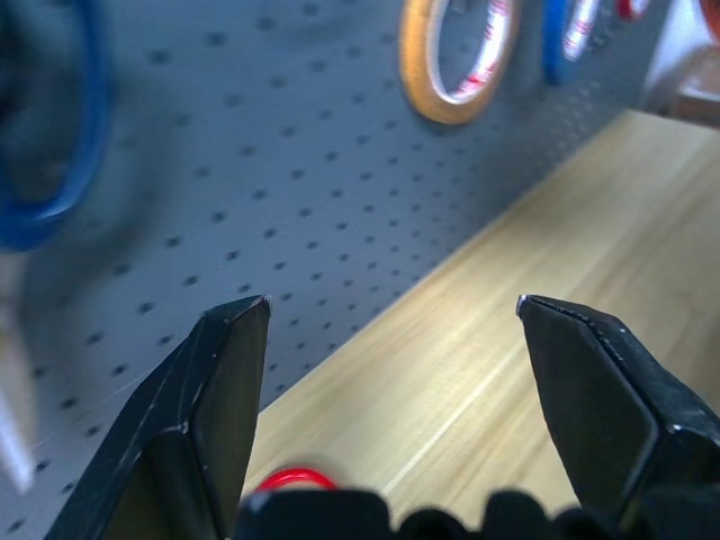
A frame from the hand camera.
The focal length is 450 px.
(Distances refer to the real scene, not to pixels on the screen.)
the spot at 554,363 to the spot at 268,24 straight line	172 mm
estimated depth of the spot at 186,178	188 mm
distant one of the spot at 221,486, the spot at 317,313	The spot at 317,313
camera range to the spot at 554,363	92 mm
